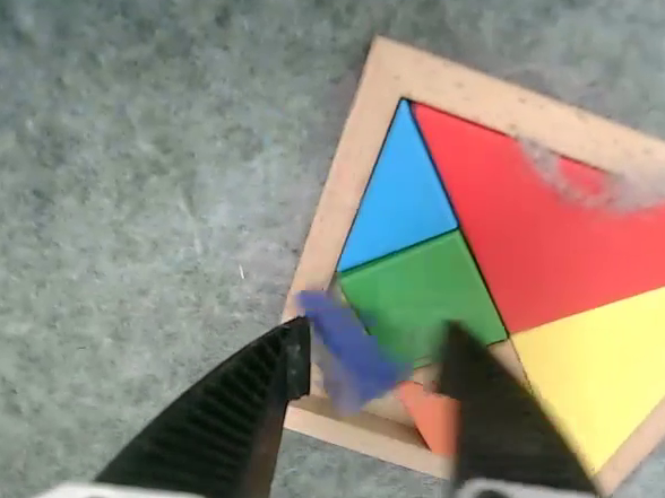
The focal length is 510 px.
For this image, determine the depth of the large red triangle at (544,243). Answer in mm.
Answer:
The camera is 125 mm from the large red triangle at (544,243).
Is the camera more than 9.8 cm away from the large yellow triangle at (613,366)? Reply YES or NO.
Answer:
YES
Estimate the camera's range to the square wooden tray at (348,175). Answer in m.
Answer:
0.125 m from the camera.
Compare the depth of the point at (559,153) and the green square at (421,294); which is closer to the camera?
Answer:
The point at (559,153) is closer.
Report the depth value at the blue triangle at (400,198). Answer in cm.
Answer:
Around 12.7 cm.
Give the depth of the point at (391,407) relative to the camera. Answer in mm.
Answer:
165 mm.
